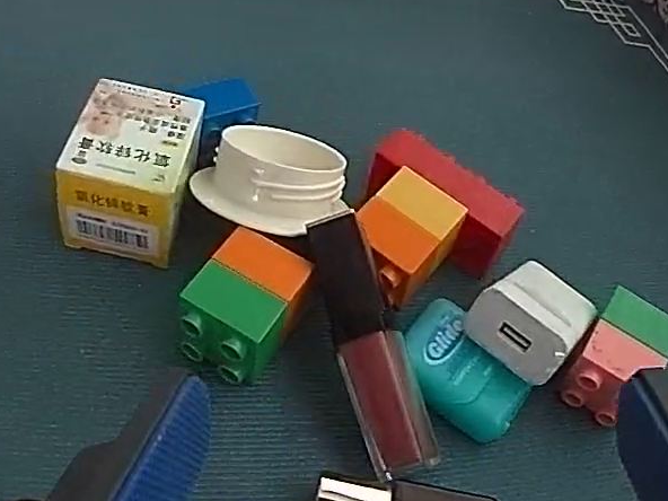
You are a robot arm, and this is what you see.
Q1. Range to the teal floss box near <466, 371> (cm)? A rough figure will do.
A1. approx. 24 centimetres

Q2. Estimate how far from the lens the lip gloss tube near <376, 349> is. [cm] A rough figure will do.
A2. approx. 22 centimetres

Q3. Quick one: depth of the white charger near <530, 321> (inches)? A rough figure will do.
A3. approx. 9 inches

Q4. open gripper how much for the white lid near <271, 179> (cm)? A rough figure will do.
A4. approx. 5 centimetres

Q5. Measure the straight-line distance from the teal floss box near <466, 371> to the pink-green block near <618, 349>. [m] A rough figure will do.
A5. approx. 0.06 metres

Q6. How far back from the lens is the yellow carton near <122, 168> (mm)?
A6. approx. 223 millimetres

